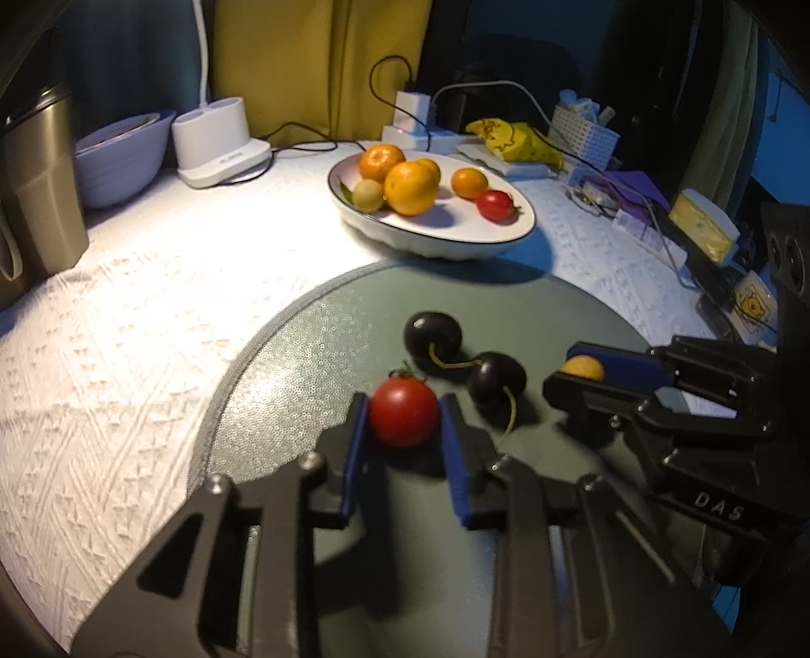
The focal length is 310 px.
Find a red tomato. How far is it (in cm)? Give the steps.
Location: (403, 410)
Endpoints: (404, 377), (404, 446)
Size in pixels = 446 - 377 = 69 px
Physical size ~ 2.6 cm
Depth = focal length * physical size / size in pixels = 310 * 2.6 / 69 = 11.7 cm
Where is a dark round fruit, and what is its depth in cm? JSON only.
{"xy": [499, 371], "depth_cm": 12.9}
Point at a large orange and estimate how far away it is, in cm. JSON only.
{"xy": [378, 161], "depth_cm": 24.3}
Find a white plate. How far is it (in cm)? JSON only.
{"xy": [448, 218], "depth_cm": 24.9}
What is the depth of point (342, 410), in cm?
13.1
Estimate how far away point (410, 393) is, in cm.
11.1
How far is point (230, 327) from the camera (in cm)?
14.9
